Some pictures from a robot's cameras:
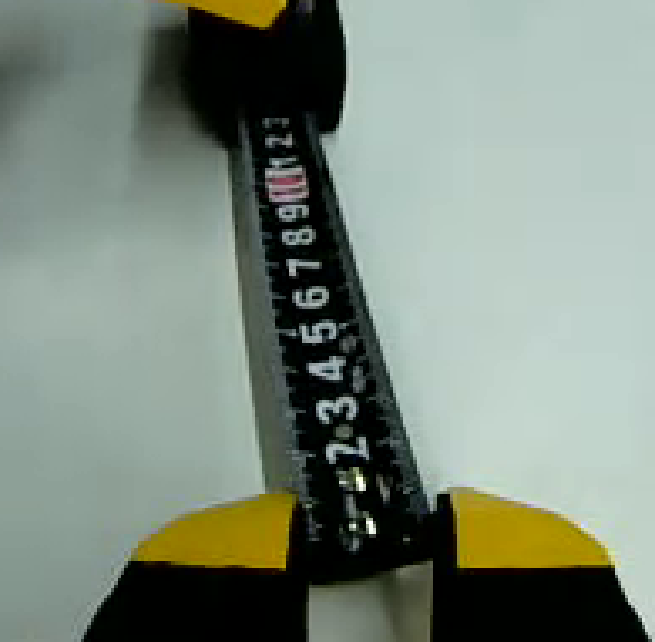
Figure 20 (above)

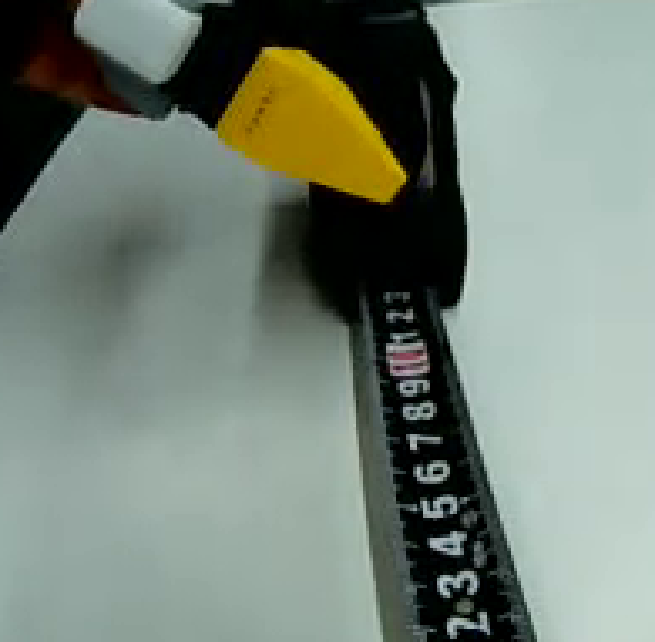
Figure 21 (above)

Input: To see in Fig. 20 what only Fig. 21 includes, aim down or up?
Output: up
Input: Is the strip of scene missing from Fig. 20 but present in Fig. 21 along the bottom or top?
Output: top
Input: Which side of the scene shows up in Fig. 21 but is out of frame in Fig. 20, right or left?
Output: left
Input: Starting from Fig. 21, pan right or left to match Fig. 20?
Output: right
